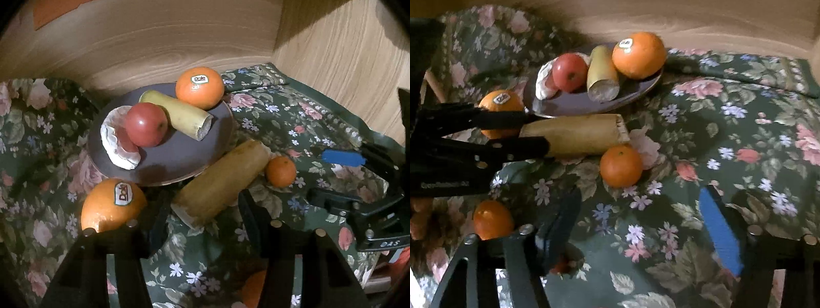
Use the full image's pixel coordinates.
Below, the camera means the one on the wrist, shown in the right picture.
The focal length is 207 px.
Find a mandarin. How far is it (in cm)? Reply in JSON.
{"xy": [621, 166], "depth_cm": 14.9}
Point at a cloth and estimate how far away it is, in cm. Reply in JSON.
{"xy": [761, 134], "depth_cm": 18.7}
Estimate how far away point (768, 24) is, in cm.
24.6
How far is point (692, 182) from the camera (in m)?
0.160
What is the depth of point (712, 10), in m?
0.265
